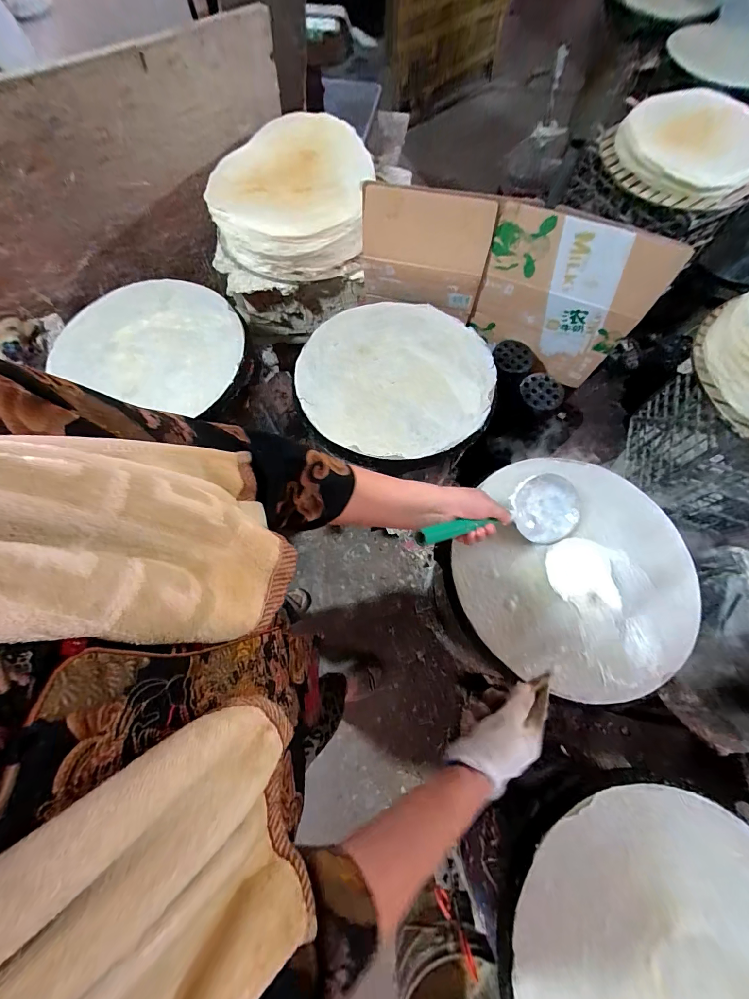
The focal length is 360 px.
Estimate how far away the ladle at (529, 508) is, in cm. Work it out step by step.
Edges: (422, 528), (575, 528)
Physical size ≈ 22.1 cm
Size in pixels = 575 − 422 = 153 px
Depth = focal length × physical size ÷ size in pixels = 360 × 22.1 ÷ 153 = 52.0 cm
